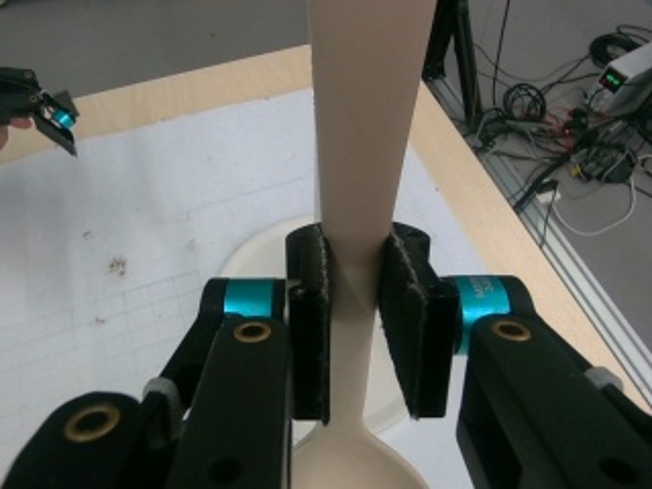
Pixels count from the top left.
Q: Estimate, in the real 3D scene, the distance from the spot at pixel (591, 151) to the spot at pixel (540, 64).
A: Roughly 1.4 feet
Q: Is the spot at pixel (447, 78) less than 3.1 feet out from the lens? Reply YES or NO.
A: NO
Q: I want to know how far the spot at pixel (583, 188) is from the camera.
A: Roughly 4.4 feet
Q: Camera-wise, the spot at pixel (547, 345) or the spot at pixel (302, 117), which is closer?
A: The spot at pixel (547, 345)
